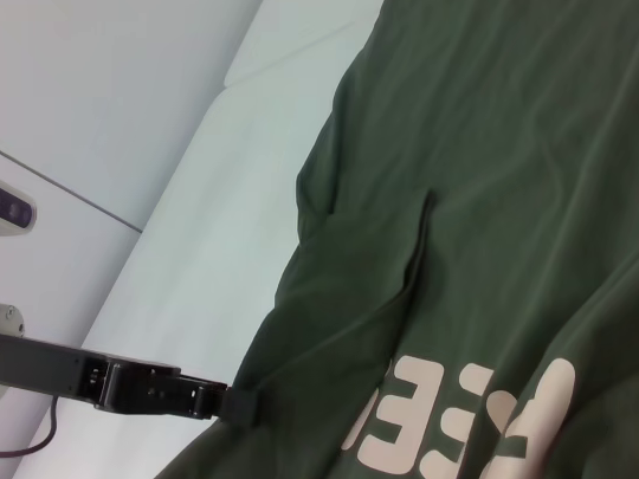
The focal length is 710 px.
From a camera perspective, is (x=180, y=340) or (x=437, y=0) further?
(x=180, y=340)

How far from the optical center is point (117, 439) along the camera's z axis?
59.9cm

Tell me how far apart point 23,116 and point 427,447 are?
663 millimetres

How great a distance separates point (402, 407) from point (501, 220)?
9.9 cm

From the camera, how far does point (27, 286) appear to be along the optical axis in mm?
809

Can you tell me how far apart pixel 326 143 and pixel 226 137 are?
279 millimetres

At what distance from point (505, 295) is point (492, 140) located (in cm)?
10.0

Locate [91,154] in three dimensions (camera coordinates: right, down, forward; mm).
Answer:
(-269, -101, 845)

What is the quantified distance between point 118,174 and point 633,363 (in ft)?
2.358

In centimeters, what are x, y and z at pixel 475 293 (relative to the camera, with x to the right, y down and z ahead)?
(7.2, 2.5, 33.3)

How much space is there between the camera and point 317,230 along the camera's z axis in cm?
46.0

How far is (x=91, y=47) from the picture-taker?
0.842 metres

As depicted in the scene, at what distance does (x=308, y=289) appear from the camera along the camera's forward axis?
0.430m

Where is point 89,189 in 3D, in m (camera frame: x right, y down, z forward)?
(-0.272, -0.059, 0.844)

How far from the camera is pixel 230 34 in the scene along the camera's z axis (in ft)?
3.075

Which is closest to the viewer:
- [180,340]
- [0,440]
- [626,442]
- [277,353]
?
[626,442]

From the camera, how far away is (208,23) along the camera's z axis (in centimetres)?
92.1

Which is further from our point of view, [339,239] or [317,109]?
[317,109]

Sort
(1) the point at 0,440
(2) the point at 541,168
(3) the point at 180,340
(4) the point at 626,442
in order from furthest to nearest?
1. (1) the point at 0,440
2. (3) the point at 180,340
3. (2) the point at 541,168
4. (4) the point at 626,442

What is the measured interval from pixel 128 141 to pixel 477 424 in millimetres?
678

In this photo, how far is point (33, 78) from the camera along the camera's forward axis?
2.652ft

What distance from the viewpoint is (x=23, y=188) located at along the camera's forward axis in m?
0.803

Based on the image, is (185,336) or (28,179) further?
(28,179)
